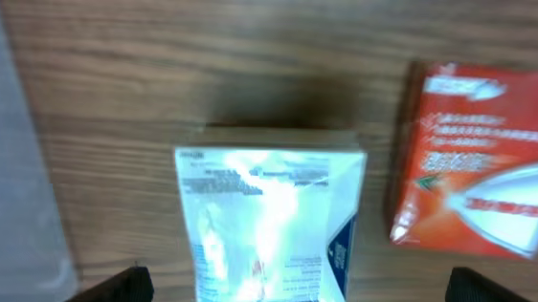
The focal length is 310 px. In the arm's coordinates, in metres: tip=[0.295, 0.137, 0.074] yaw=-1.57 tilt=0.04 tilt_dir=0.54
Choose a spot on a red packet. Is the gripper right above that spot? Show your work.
Red packet: at (504, 122)
Where the gripper would land: (296, 220)
Offset right in the picture: about 0.085 m
Offset up in the picture: about 0.039 m
Picture right, in the arm's axes = (cos(yaw), sin(yaw)) = (cos(-1.57), sin(-1.57)) = (0.001, -1.000)
Picture up, in the arm's axes = (-sin(yaw), cos(yaw)) = (1.000, 0.001)
Move = offset right * picture right + offset up * picture up = 0.085 * (0.001, -1.000) + 0.039 * (1.000, 0.001) = (0.039, -0.085) m
New position = tip + move = (0.295, 0.137) + (0.039, -0.085) = (0.334, 0.052) m
Distance to move = sqrt(0.039^2 + (-0.085)^2) = 0.094 m
Lined up (within 0.02 m)? 0.094 >= 0.02, so no
